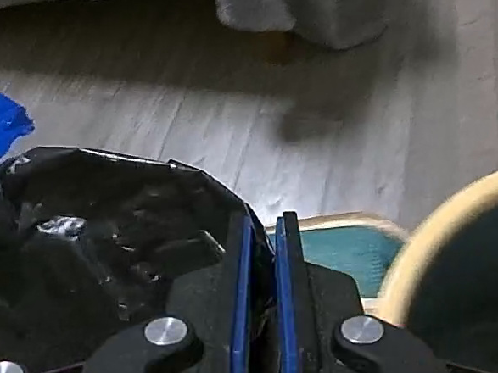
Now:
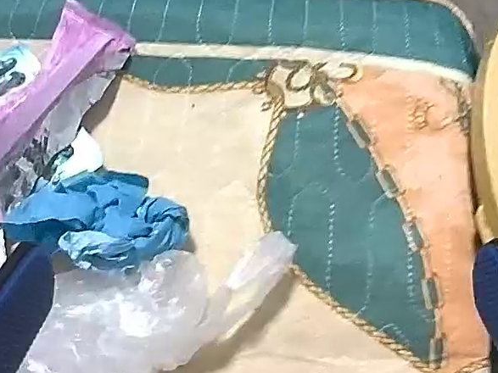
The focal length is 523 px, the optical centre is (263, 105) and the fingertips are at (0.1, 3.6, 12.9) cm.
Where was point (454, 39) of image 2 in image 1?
[373, 262]
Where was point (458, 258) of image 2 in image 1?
out of view
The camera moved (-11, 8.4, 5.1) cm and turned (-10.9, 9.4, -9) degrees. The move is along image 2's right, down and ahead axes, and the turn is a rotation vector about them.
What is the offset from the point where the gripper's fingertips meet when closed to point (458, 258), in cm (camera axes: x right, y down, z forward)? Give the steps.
Match in image 1: out of view, so can't triangulate
Depth: about 22.6 cm
Right of the camera: about 9.2 cm
Down from the camera: about 7.1 cm
From the fingertips = (right, down, depth) - fingertips = (9.2, 7.1, 22.6) - (0.1, 3.6, 12.9) = (9.1, 3.5, 9.7) cm
Is that point where the fingertips would close? no
